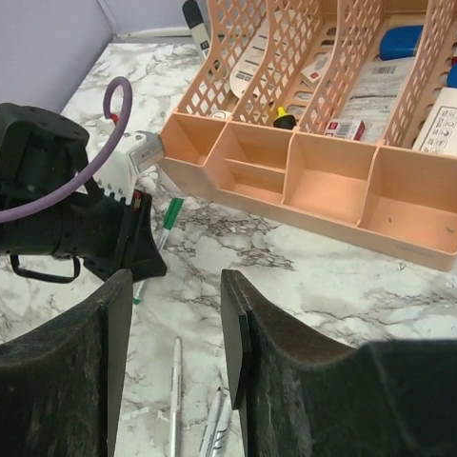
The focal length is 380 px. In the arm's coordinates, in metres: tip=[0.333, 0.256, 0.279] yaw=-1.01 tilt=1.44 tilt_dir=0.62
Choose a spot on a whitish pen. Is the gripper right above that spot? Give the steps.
Whitish pen: pixel (223, 424)
Spot straight below the gripper: (297, 379)
Offset right in the image ≈ -0.076 m
Offset up in the image ≈ -0.035 m
Image right, in the arm's axes = (cos(yaw), sin(yaw)) = (cos(-1.01), sin(-1.01)) = (0.532, -0.847)
Image up, in the arm's axes = (-sin(yaw), cos(yaw)) = (0.847, 0.532)
Move = offset right × image right + offset up × image up = -0.076 × (0.532, -0.847) + (-0.035) × (0.847, 0.532) = (-0.070, 0.046) m
Target = tip + move = (0.333, 0.256) + (-0.070, 0.046) = (0.263, 0.302) m
Length of the move = √((-0.070)² + 0.046²) = 0.084 m
Lined up (within 0.02 m)? 0.084 ≥ 0.02, so no
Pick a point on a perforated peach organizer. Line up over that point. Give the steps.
Perforated peach organizer: pixel (389, 199)
Spot straight below the gripper: (297, 379)
Offset right in the image ≈ 0.124 m
Offset up in the image ≈ 0.165 m
Image right, in the arm's axes = (cos(yaw), sin(yaw)) = (cos(-1.01), sin(-1.01)) = (0.532, -0.847)
Image up, in the arm's axes = (-sin(yaw), cos(yaw)) = (0.847, 0.532)
Move = offset right × image right + offset up × image up = 0.124 × (0.532, -0.847) + 0.165 × (0.847, 0.532) = (0.206, -0.017) m
Target = tip + move = (0.333, 0.256) + (0.206, -0.017) = (0.539, 0.239) m
Length of the move = √(0.206² + (-0.017)²) = 0.207 m
Already lined up (within 0.02 m)? 0.207 ≥ 0.02, so no
